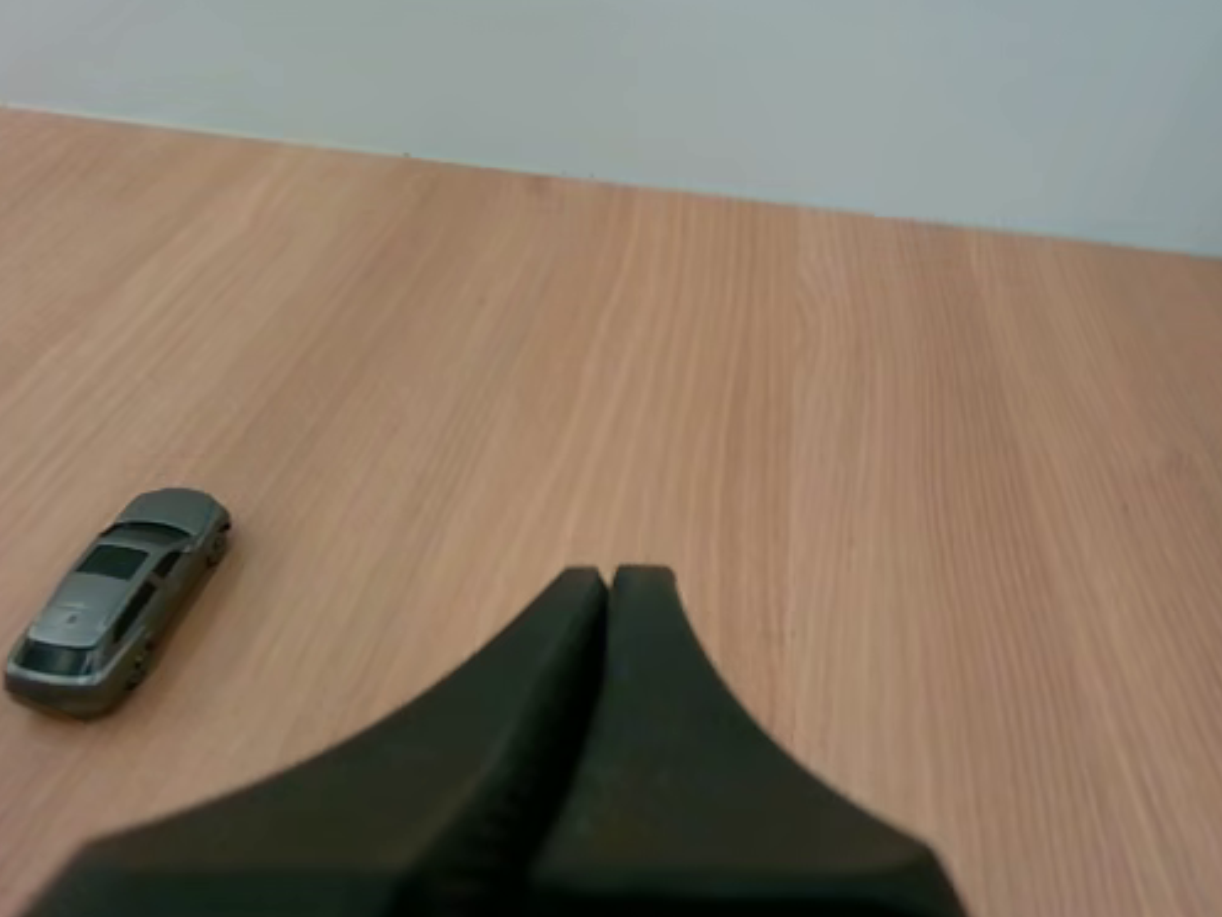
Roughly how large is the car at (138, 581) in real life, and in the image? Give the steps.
True size ≈ 6.5 cm
Edge pixels: (45, 707), (204, 493)
Size in pixels = √((204 - 45)² + (707 - 493)²) = 267 px
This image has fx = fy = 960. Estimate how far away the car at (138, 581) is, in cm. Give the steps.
Distance from the camera = focal length × true size / size in pixels = 960 × 6.5 / 267 = 23.4 cm
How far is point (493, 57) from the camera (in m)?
0.46
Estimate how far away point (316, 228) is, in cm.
42.4
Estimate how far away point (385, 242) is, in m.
0.42
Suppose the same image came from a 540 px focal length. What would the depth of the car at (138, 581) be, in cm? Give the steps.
Distance from the camera = focal length × true size / size in pixels = 540 × 6.5 / 267 = 13.1 cm
